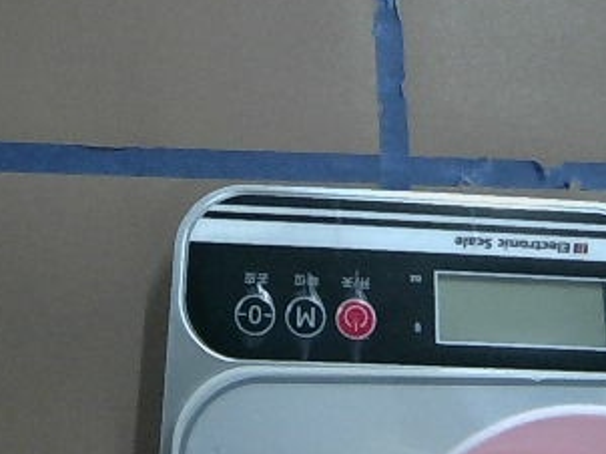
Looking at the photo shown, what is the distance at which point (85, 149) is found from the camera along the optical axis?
29.9 cm

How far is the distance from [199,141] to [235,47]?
0.036 meters

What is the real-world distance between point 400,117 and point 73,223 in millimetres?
112

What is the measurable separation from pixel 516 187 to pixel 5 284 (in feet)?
0.547

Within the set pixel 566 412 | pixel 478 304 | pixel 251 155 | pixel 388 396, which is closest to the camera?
pixel 566 412

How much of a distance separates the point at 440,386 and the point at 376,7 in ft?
0.440

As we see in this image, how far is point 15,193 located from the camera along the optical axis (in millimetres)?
294

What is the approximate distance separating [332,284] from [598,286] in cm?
8.2

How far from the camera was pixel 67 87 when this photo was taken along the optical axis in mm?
304

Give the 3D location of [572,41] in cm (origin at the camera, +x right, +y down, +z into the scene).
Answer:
(9.5, -6.6, 32.5)

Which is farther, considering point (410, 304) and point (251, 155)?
point (251, 155)

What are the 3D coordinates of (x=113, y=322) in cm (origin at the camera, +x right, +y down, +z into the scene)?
(-5.8, 2.9, 28.9)

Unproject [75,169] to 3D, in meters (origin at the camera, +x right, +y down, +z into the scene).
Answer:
(-0.073, -0.018, 0.298)

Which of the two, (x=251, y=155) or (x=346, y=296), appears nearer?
(x=346, y=296)

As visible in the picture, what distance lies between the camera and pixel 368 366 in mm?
274

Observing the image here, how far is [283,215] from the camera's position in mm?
282

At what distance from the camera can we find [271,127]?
0.307m

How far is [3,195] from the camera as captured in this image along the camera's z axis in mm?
294

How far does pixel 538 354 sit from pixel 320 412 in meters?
0.071

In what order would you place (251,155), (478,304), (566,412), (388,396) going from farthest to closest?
(251,155) > (478,304) > (388,396) > (566,412)

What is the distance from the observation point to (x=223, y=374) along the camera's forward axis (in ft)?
0.833

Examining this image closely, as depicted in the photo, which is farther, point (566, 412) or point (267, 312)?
point (267, 312)

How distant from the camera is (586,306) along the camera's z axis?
0.285 metres
